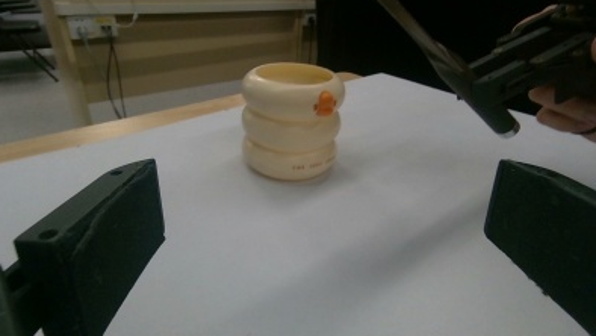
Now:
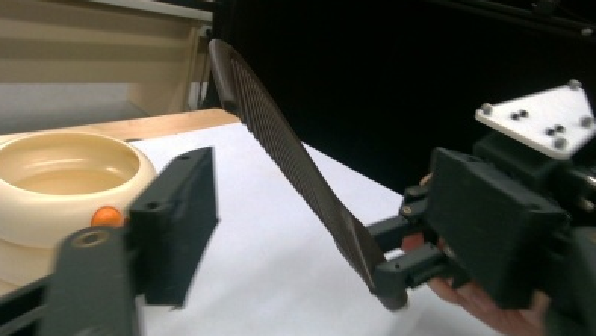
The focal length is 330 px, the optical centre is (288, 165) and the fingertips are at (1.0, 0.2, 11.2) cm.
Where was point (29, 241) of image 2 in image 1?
[282, 112]
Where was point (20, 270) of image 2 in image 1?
[275, 137]
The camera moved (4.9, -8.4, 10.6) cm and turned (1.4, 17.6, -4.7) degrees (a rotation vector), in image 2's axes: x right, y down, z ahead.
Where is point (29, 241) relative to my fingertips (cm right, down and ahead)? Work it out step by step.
Match in image 1: (282, 112)
Lens distortion: small
Corrected for the turn = (282, 112) rotated by (-1.4, -17.6, 4.7) degrees = (181, 113)
Disparity in x = 181 - 29 = 152 px
Pixels from centre = 181 - 288 = -107 px
Depth = (focal length * move right - pixels from centre * move ahead) / disparity = (330 * 4.9 - (-107) * 10.6) / 152 = (1617 - (-1134.2)) / 152 = 2751.2 / 152 = 18.1 cm
Right of the camera ≈ -14.4 cm
Down from the camera ≈ 4.2 cm
Offset = (right, down, depth) - fingertips = (-14.4, 4.2, 18.1) - (1.0, 0.2, 11.2) = (-15.4, 4.0, 6.9) cm
Between the fingers? no
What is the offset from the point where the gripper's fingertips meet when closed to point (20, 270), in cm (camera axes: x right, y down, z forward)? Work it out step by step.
Match in image 1: (275, 137)
Lens distortion: small
Corrected for the turn = (275, 137) rotated by (-1.4, -17.6, 4.7) degrees = (171, 138)
Disparity in x = 171 - 20 = 151 px
Pixels from centre = 171 - 288 = -117 px
Depth = (focal length * move right - pixels from centre * move ahead) / disparity = (330 * 4.9 - (-117) * 10.6) / 151 = (1617 - (-1240.2)) / 151 = 2857.2 / 151 = 18.9 cm
Right of the camera ≈ -15.6 cm
Down from the camera ≈ 6.1 cm
Offset = (right, down, depth) - fingertips = (-15.6, 6.1, 18.9) - (1.0, 0.2, 11.2) = (-16.6, 5.9, 7.7) cm
Between the fingers? no
